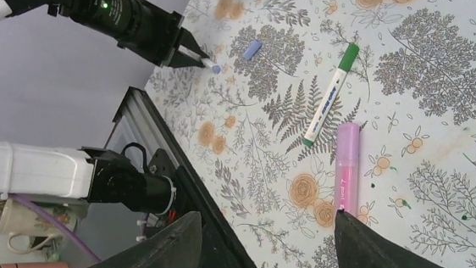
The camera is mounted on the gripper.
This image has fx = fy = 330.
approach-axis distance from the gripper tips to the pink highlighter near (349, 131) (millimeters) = 172
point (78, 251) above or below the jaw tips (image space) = below
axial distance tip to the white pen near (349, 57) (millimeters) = 254
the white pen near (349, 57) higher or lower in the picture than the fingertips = higher
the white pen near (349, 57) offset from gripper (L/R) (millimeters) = right: 86
